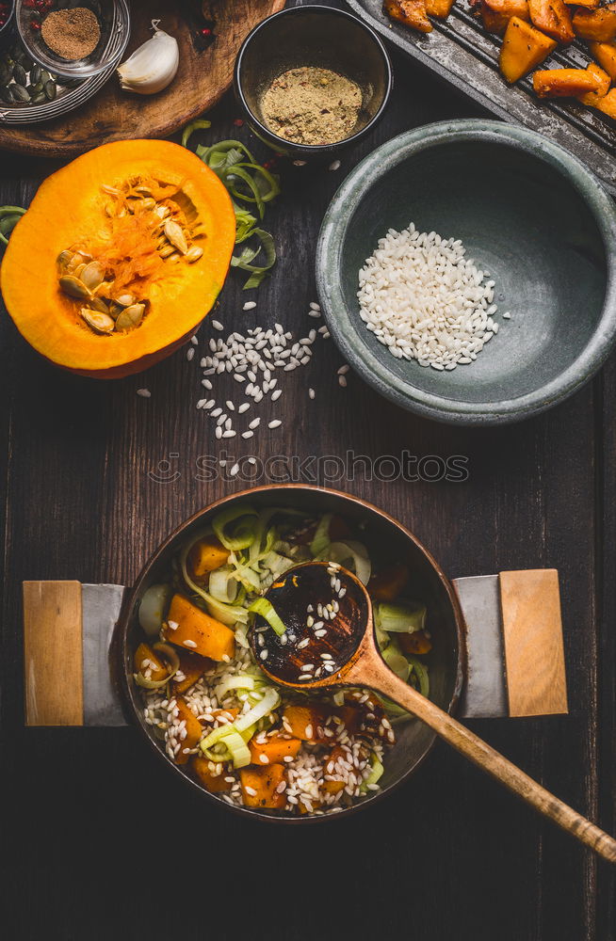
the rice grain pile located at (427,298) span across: 0.069 metres
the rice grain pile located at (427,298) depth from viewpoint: 0.500 metres
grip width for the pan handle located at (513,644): 0.040 metres
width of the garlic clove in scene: 0.022 metres
